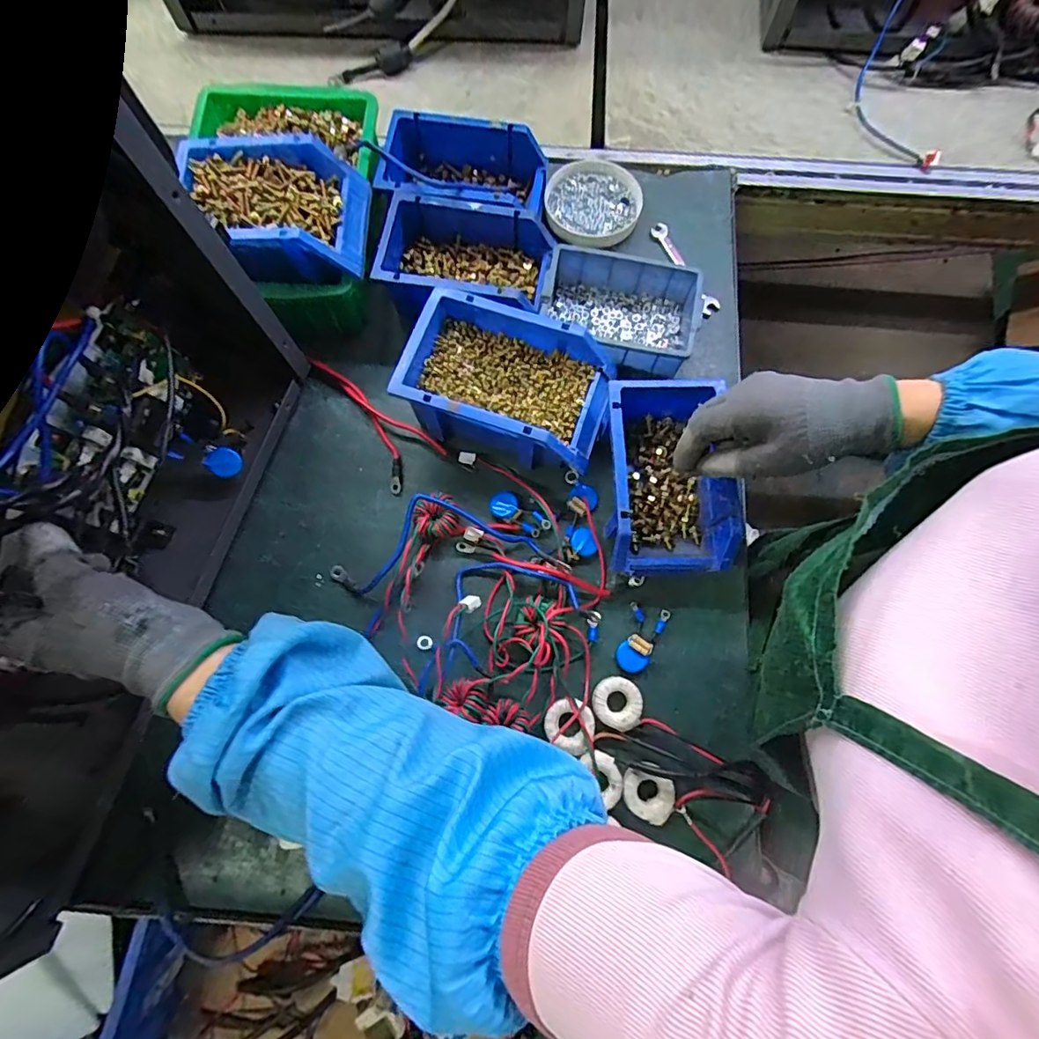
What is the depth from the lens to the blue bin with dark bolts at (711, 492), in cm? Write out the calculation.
Opposite edges: (677, 379), (677, 574)
True size across the line of sight ≈ 17.0 cm
Size in pixels = 574 - 379 = 195 px
Focal length ≈ 530 px
Depth = focal length * true size / size in pixels = 530 * 17.0 / 195 = 46.2 cm
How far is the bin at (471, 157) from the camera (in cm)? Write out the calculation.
Opposite edges: (382, 147), (546, 175)
True size across the line of sight ≈ 17.4 cm
Size in pixels = sqrt((546 - 382)^2 + (175 - 147)^2) = 166 px
Depth = focal length * true size / size in pixels = 530 * 17.4 / 166 = 55.6 cm
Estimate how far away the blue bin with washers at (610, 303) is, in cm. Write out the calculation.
Opposite edges: (539, 293), (698, 330)
True size across the line of sight ≈ 16.0 cm
Size in pixels = sqrt((698 - 539)^2 + (330 - 293)^2) = 163 px
Depth = focal length * true size / size in pixels = 530 * 16.0 / 163 = 52.0 cm
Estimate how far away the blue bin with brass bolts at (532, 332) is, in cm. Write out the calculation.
Opposite edges: (401, 353), (606, 417)
True size across the line of sight ≈ 19.8 cm
Size in pixels = sqrt((606 - 401)^2 + (417 - 353)^2) = 215 px
Depth = focal length * true size / size in pixels = 530 * 19.8 / 215 = 48.8 cm
